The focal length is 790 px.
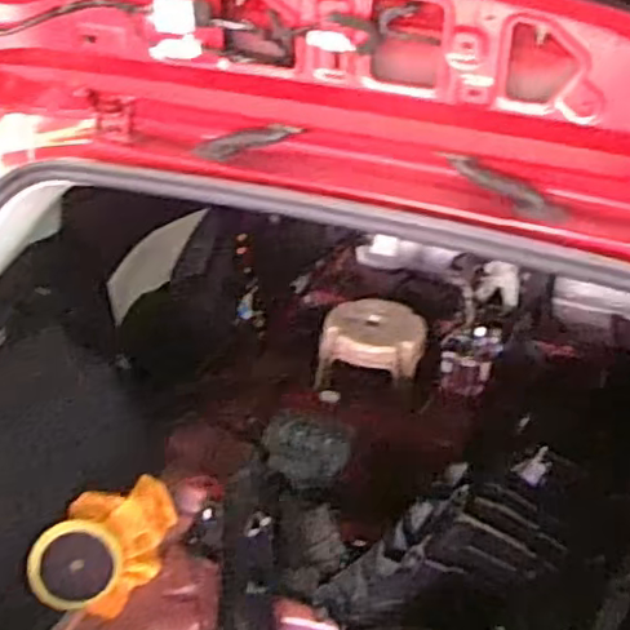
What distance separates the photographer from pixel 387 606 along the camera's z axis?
1.392 meters

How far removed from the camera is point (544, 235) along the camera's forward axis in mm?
934

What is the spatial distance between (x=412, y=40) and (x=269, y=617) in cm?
103.7

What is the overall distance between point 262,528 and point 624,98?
1059 millimetres

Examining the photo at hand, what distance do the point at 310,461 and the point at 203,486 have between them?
1.415 ft

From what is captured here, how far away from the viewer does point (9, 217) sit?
116.3 cm

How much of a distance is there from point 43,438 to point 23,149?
521mm

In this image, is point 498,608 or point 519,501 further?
point 519,501

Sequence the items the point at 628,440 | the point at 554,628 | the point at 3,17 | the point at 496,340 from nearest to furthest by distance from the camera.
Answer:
1. the point at 3,17
2. the point at 554,628
3. the point at 628,440
4. the point at 496,340

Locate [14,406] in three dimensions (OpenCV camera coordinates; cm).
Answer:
(-49.7, 15.1, 133.1)

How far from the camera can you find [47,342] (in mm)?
1384

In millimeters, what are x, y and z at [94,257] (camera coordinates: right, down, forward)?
(-471, -123, 1711)

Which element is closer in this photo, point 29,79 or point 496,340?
point 29,79

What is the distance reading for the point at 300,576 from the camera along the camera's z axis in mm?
1449

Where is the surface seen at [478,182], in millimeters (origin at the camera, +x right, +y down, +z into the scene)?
(191, -154, 916)

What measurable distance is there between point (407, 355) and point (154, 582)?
4.033ft

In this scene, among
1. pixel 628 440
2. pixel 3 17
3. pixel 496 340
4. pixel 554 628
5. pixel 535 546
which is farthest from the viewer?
pixel 496 340

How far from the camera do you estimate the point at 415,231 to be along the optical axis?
41.57 inches

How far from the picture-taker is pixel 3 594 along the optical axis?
4.351 ft

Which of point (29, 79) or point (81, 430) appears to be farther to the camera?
point (81, 430)

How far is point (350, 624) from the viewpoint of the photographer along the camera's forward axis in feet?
4.554

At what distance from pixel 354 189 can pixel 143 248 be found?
3.196 ft

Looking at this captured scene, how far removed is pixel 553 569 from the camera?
4.592ft
